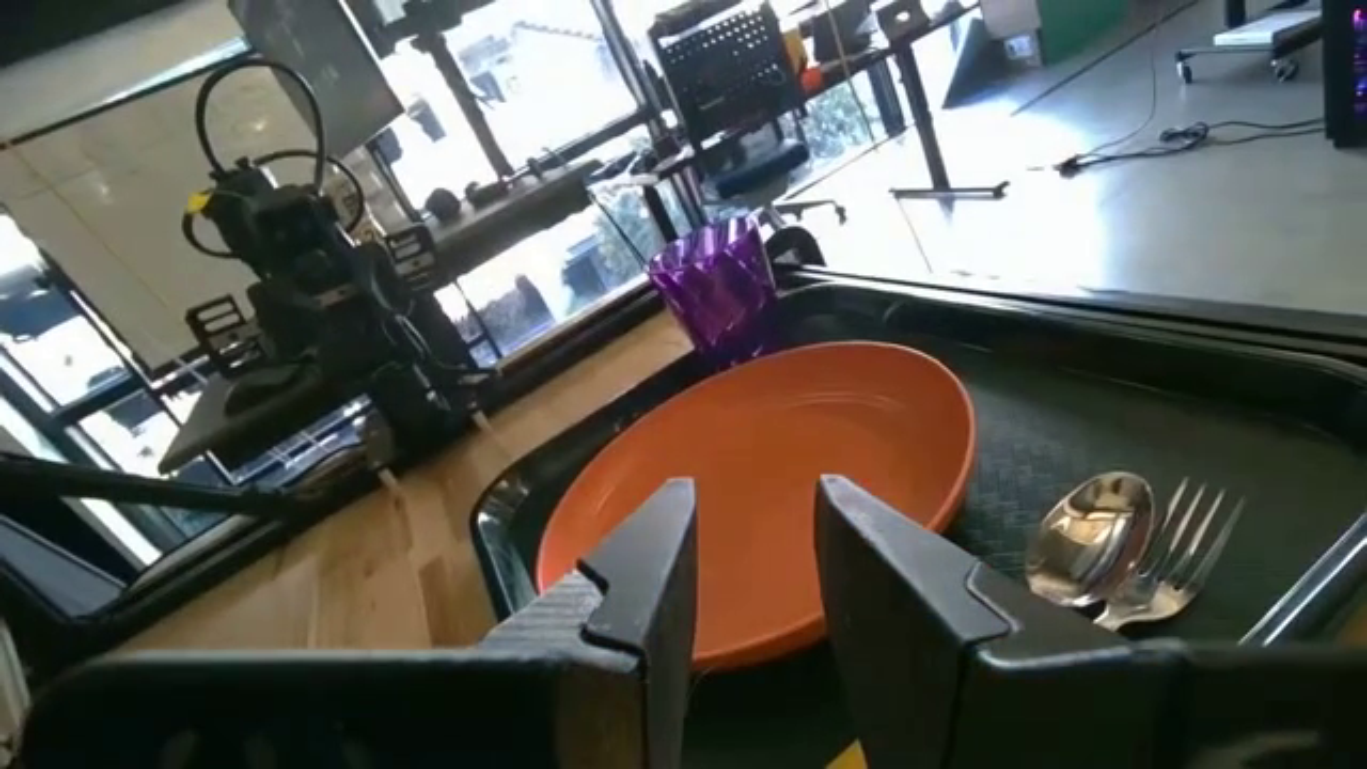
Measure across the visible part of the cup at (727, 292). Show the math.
Real size ~ 7.9 cm
Opposite edges: (677, 318), (770, 271)
Apparent size = sqrt((770 - 677)**2 + (318 - 271)**2) = 104 px
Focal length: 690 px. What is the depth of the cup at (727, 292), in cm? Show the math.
Depth = focal length * real size / apparent size = 690 * 7.9 / 104 = 52.4 cm
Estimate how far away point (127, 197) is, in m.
2.41
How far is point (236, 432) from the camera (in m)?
0.69
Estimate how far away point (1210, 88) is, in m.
2.94
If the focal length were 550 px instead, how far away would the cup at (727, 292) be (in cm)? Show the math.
Depth = focal length * real size / apparent size = 550 * 7.9 / 104 = 41.8 cm
